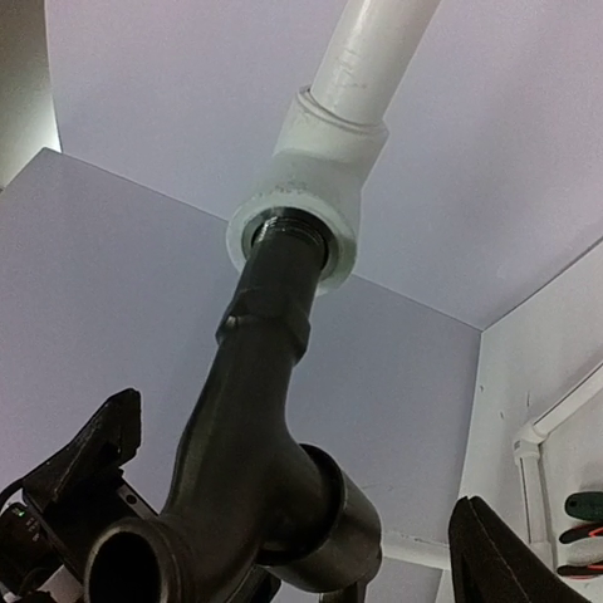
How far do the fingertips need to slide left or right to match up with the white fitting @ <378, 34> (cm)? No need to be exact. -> right 1 cm
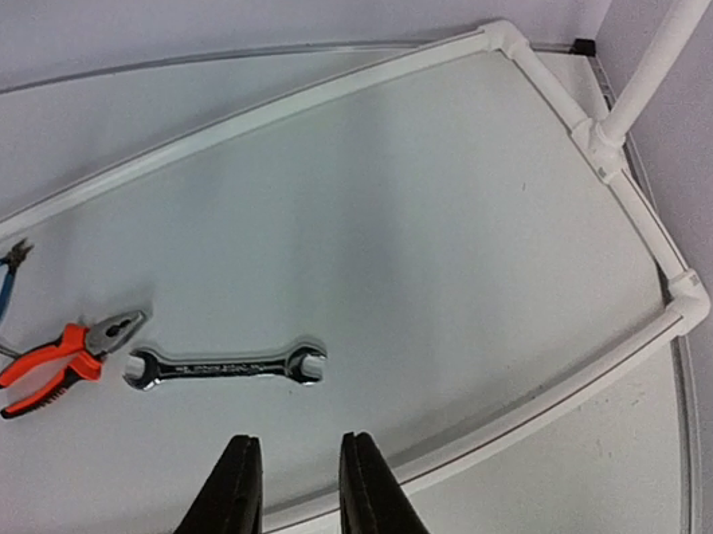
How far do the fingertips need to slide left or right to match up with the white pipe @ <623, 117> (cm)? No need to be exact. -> right 30 cm
